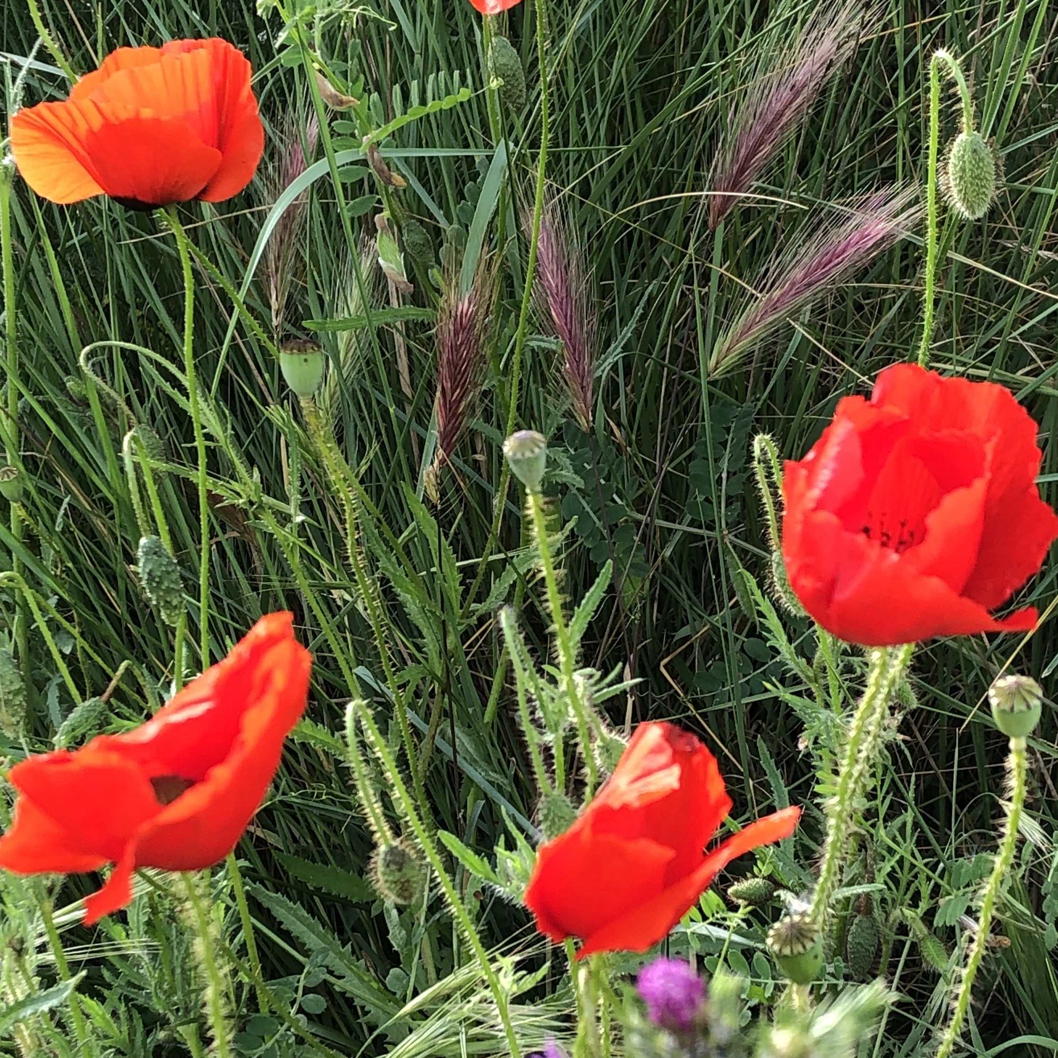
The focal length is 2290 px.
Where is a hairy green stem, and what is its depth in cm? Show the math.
Location: (857, 771)
Edge pixels: (815, 924), (893, 646)
Apparent size = √((893 - 815)² + (924 - 646)²) = 289 px
Actual size ≈ 6.3 cm
Distance = focal length · actual size / apparent size = 2290 · 6.3 / 289 = 49.9 cm
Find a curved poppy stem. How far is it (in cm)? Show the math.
Location: (200, 448)
Edge pixels: (170, 206), (208, 665)
Apparent size = √((208 - 170)² + (665 - 206)²) = 461 px
Actual size ≈ 12.1 cm
Distance = focal length · actual size / apparent size = 2290 · 12.1 / 461 = 60.1 cm
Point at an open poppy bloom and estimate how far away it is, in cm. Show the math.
Location: (164, 777)
Edge pixels: (10, 871), (308, 671)
Apparent size = √((308 - 10)² + (871 - 671)²) = 359 px
Actual size ≈ 7.0 cm
Distance = focal length · actual size / apparent size = 2290 · 7.0 / 359 = 44.7 cm
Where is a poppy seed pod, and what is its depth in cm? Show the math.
Location: (971, 175)
Edge pixels: (969, 132), (972, 218)
Apparent size = √((972 - 969)² + (218 - 132)²) = 86 px
Actual size ≈ 2.3 cm
Distance = focal length · actual size / apparent size = 2290 · 2.3 / 86 = 61.2 cm
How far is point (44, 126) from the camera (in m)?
0.62
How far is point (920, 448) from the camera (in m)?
0.49
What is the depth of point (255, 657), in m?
0.46
